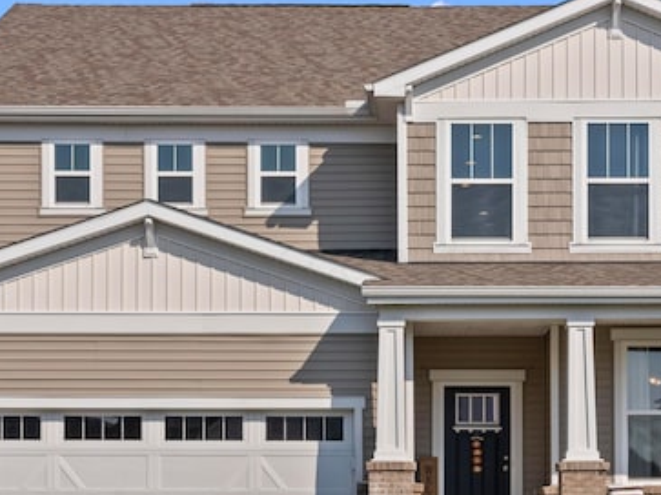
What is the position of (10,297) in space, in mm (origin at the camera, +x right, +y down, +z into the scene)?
(-4193, 656, 21123)

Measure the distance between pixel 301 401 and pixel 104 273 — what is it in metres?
3.07

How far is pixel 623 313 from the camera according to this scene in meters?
20.1

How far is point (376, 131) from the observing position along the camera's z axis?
23.9 metres

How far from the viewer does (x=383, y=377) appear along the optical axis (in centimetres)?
2008

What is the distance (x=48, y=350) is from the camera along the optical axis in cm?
2116

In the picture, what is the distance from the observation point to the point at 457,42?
26.3 metres

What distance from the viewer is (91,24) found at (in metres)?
27.5

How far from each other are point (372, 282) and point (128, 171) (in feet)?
17.9

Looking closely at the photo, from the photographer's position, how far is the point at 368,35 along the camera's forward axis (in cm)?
2689

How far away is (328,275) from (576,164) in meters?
3.78

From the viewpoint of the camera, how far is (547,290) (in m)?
19.9

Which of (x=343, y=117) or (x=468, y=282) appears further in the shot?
(x=343, y=117)

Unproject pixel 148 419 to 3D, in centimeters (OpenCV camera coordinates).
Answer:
(-240, 227, 2120)

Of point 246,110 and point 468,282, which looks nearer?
point 468,282

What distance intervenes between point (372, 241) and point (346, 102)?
209 centimetres

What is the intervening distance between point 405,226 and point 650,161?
136 inches

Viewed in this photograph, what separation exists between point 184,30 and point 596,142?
27.9 ft

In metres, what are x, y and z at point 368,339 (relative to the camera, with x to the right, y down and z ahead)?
(0.50, 1.20, 20.88)

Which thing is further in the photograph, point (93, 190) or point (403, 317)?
point (93, 190)

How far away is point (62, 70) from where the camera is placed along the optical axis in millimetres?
25253
